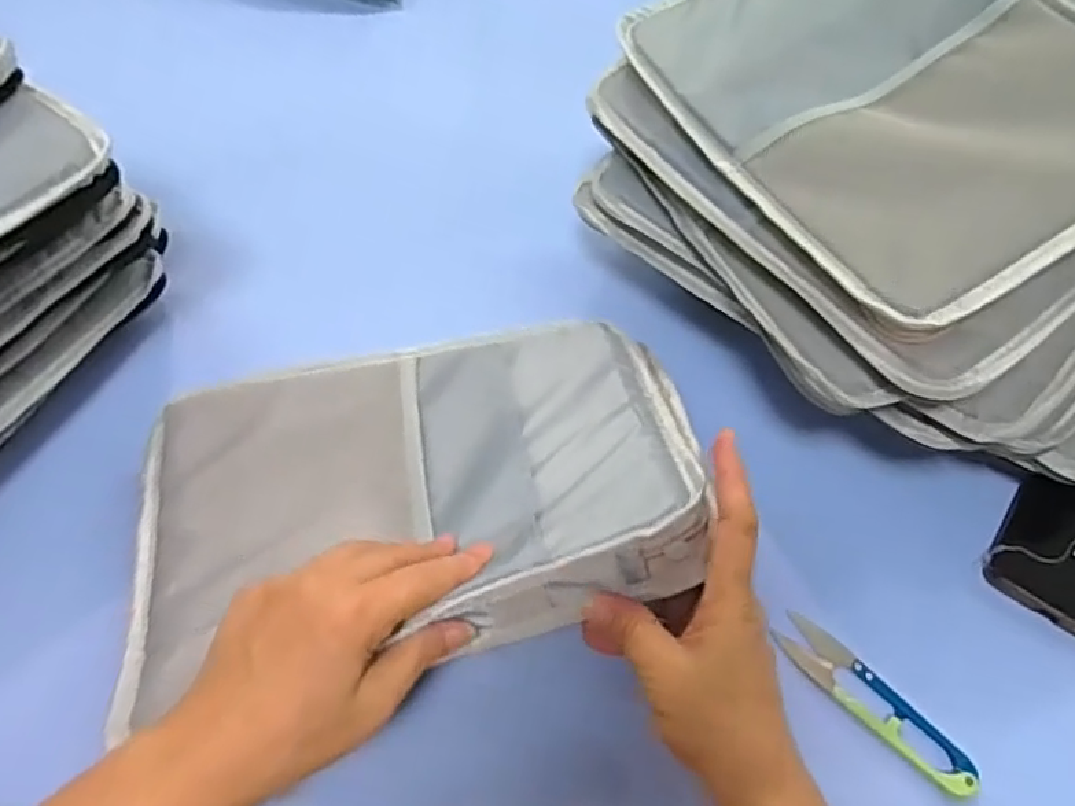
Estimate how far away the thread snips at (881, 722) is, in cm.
42.9
